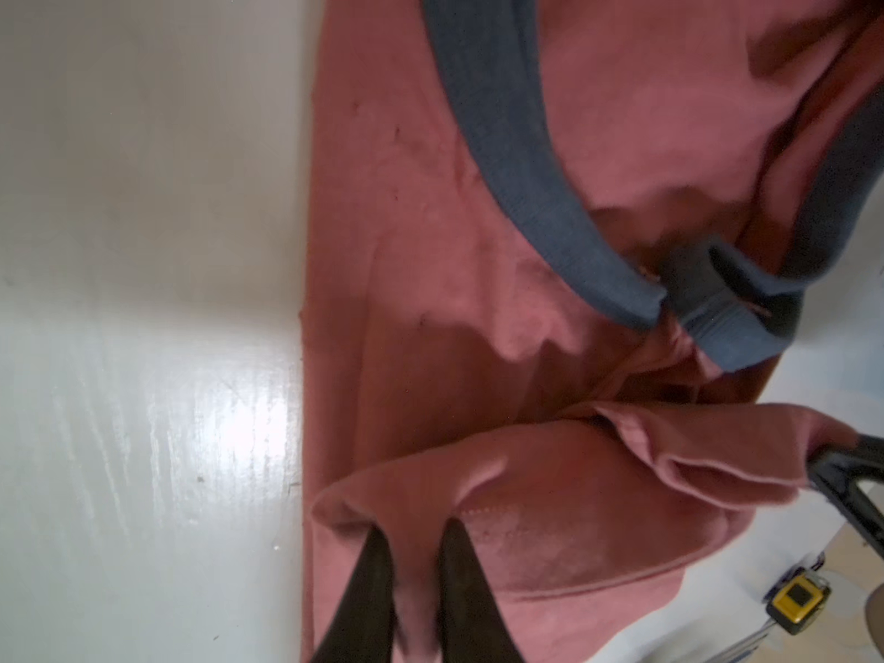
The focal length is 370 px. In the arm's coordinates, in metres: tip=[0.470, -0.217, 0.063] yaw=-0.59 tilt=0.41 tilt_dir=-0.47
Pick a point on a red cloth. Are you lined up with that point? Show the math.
Red cloth: pixel (462, 364)
Spot straight below the gripper: (370, 446)
Gap right in the image ≈ 0.032 m
Gap up in the image ≈ 0.025 m
Image right, in the arm's axes = (cos(yaw), sin(yaw)) = (cos(-0.59), sin(-0.59)) = (0.831, -0.556)
Image up, in the arm's axes = (-sin(yaw), cos(yaw)) = (0.556, 0.831)
Move = gap right × image right + gap up × image up = 0.032 × (0.831, -0.556) + 0.025 × (0.556, 0.831) = (0.040, 0.003) m
Goal = tip + move = (0.470, -0.217) + (0.040, 0.003) = (0.510, -0.214) m
Distance to move = √(0.040² + 0.003²) = 0.040 m
Lined up (within 0.02 m)? 0.040 ≥ 0.02, so no
